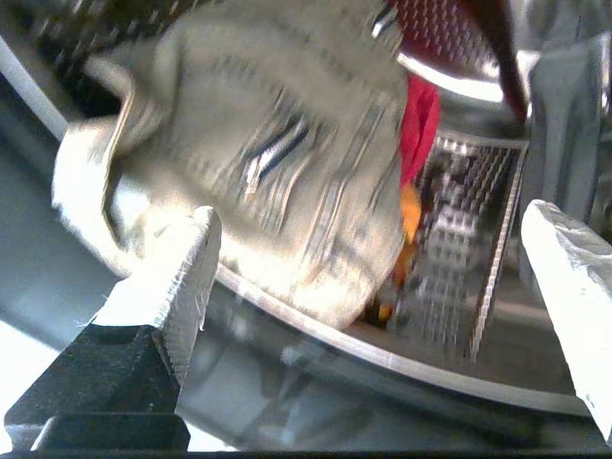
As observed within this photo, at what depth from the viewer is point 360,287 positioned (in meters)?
0.280

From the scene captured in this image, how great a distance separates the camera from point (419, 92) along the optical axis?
1.214 ft

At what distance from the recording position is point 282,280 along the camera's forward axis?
28.0 cm

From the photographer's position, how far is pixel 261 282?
0.939 ft

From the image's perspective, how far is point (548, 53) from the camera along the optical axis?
459 millimetres

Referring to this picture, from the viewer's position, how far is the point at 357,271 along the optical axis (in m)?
0.280

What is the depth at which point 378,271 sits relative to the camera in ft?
0.926

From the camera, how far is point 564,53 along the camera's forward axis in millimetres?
450

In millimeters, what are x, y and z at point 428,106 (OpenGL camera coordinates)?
(115, 115, -376)

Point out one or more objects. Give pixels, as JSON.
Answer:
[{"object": "denim garment", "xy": [261, 160]}, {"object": "drum", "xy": [458, 210]}]
